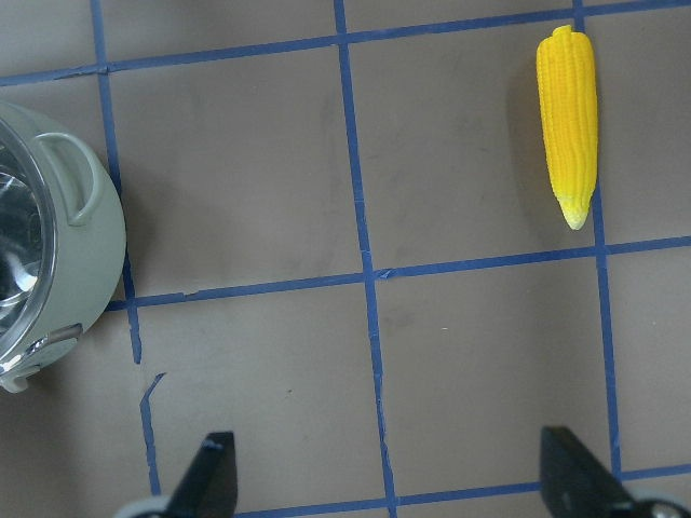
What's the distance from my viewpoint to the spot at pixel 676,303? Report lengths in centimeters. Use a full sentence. From where the picture was taken, the spot at pixel 676,303 is about 51.0 centimeters away.
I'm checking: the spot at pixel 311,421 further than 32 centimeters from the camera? Yep.
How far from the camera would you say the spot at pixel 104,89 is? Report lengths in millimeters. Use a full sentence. The spot at pixel 104,89 sits 496 millimeters from the camera.
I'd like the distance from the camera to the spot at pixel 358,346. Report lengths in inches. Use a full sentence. The distance from the camera to the spot at pixel 358,346 is 20.3 inches.
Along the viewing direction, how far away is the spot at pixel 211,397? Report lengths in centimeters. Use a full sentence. The distance between the lens and the spot at pixel 211,397 is 51.9 centimeters.
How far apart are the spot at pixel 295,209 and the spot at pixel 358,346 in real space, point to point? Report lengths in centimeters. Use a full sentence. The actual distance between the spot at pixel 295,209 and the spot at pixel 358,346 is close to 15.4 centimeters.
